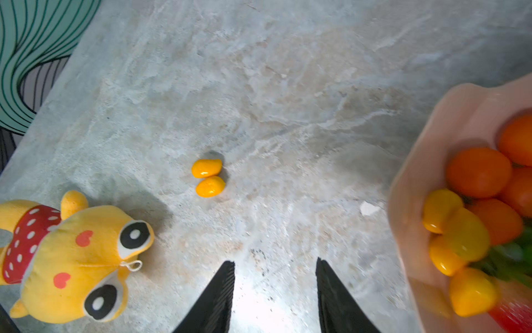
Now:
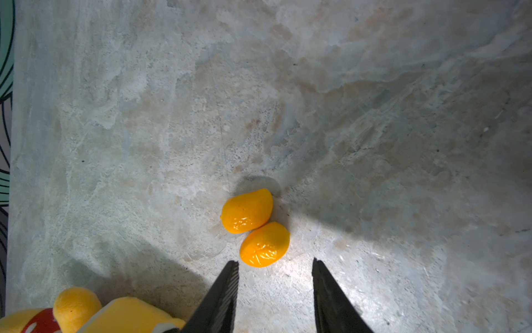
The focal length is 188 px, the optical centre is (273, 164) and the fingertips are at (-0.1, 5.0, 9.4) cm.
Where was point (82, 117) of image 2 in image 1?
[119, 91]
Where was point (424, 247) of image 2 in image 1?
[284, 203]
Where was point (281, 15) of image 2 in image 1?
[251, 81]
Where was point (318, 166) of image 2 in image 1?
[249, 155]
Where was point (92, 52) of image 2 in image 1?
[142, 58]
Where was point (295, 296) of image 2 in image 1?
[219, 223]
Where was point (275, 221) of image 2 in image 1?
[220, 176]
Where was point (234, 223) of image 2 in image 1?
[198, 172]
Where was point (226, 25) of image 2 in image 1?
[224, 75]
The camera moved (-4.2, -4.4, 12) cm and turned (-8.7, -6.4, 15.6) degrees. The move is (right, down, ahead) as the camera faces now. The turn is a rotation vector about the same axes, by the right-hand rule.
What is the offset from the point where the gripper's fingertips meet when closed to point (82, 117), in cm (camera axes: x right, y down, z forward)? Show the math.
In image 1: (119, 91)
Lens distortion: small
With the camera's turn undone = (119, 91) rotated by (8.7, 6.4, -15.6) degrees = (128, 106)
Parallax in x = 128 - 82 = 46 px
Pixels from centre = 128 - 273 = -145 px
Depth = (focal length * move right - pixels from centre * move ahead) / parallax = (188 * (-4.2) - (-145) * 12) / 46 = (-789.6 - (-1740)) / 46 = 950.4 / 46 = 20.7 cm
Right of the camera ≈ -21.2 cm
Down from the camera ≈ -4.9 cm
Offset = (right, down, depth) - fingertips = (-21.2, -4.9, 20.7) - (-0.1, 5.0, 9.4) = (-21.1, -9.9, 11.3) cm
Between the fingers? no
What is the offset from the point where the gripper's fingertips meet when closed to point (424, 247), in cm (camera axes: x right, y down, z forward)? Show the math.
In image 1: (284, 203)
Lens distortion: small
With the camera's turn undone = (284, 203) rotated by (8.7, 6.4, -15.6) degrees = (311, 167)
Parallax in x = 311 - 424 = -113 px
Pixels from centre = 311 - 273 = 38 px
Depth = (focal length * move right - pixels from centre * move ahead) / parallax = (188 * (-4.2) - 38 * 12) / (-113) = (-789.6 - 456) / (-113) = -1245.6 / (-113) = 11.0 cm
Right of the camera ≈ 8.8 cm
Down from the camera ≈ 4.6 cm
Offset = (right, down, depth) - fingertips = (8.8, 4.6, 11.0) - (-0.1, 5.0, 9.4) = (8.9, -0.4, 1.6) cm
Between the fingers? no
